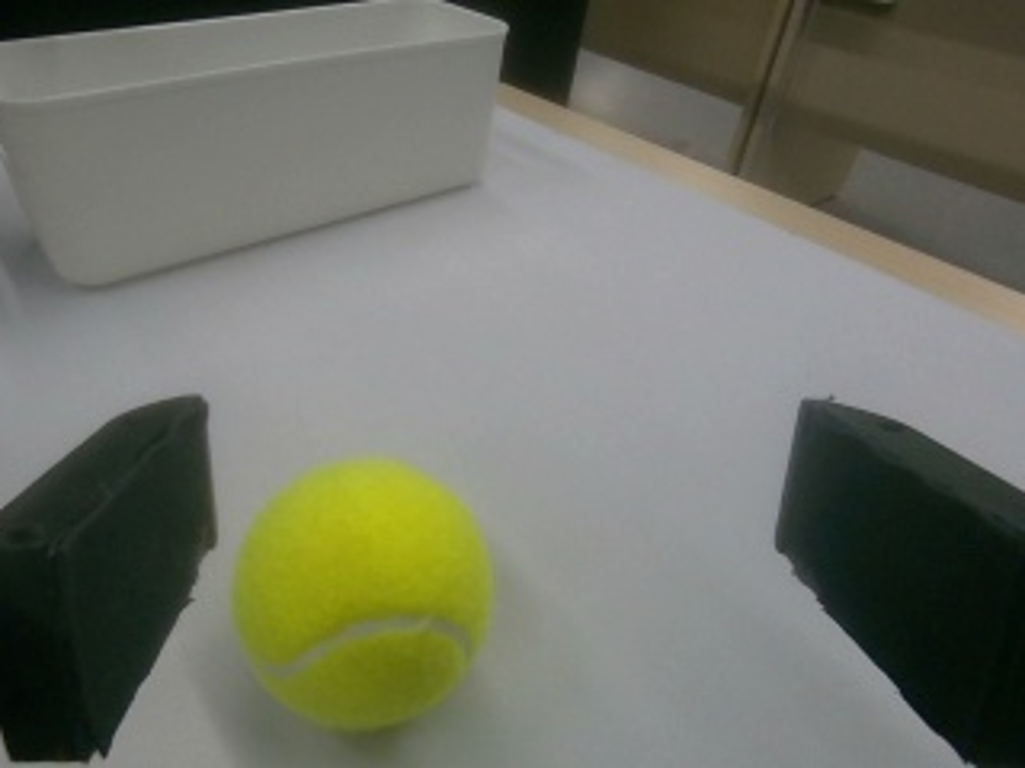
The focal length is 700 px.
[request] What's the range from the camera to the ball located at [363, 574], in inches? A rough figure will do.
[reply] 6 in
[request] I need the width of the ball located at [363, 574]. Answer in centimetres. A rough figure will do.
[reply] 6 cm
